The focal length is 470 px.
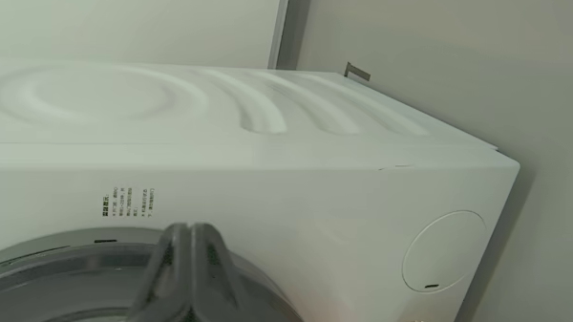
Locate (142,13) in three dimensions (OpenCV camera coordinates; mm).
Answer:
(-276, -285, 908)

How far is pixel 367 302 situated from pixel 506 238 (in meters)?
0.17

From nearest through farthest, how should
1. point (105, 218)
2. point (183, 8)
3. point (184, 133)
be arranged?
point (105, 218)
point (184, 133)
point (183, 8)

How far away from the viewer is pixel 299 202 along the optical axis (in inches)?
17.07

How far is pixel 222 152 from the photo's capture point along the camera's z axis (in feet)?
1.38

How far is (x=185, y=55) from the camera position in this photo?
0.96m

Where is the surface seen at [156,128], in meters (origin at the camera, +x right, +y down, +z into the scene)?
(-0.126, -0.034, 0.451)

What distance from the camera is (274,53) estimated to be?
1.02 m

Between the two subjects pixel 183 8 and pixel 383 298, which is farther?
pixel 183 8

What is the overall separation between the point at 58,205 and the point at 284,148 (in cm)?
21.4

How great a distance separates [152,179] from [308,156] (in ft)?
0.48

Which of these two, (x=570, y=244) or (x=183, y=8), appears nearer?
(x=570, y=244)

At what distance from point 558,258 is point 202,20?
710 millimetres

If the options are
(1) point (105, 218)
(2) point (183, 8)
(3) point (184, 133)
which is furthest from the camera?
(2) point (183, 8)

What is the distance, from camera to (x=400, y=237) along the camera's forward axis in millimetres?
480

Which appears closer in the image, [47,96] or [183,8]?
[47,96]

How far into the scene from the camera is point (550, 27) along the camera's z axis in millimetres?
564

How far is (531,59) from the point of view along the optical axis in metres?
0.58

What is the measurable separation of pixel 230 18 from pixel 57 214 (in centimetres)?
68.7

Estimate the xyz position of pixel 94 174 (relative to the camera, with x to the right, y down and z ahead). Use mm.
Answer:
(-154, 8, 359)

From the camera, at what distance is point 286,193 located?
426mm

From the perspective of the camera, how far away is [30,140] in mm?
373

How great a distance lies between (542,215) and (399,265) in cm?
16.9
